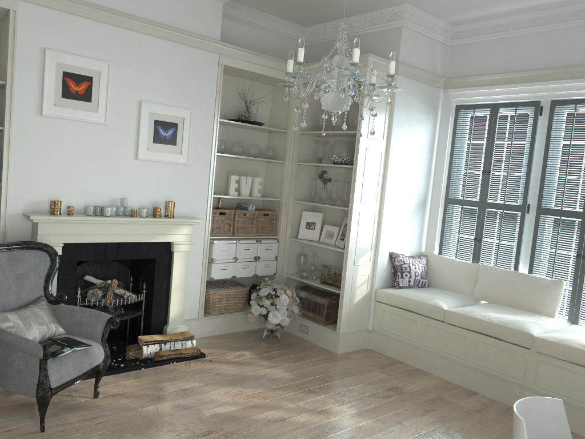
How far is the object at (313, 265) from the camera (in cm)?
554.4
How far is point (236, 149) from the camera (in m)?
5.110
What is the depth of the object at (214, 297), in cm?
522.9
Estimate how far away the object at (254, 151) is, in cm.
532.1
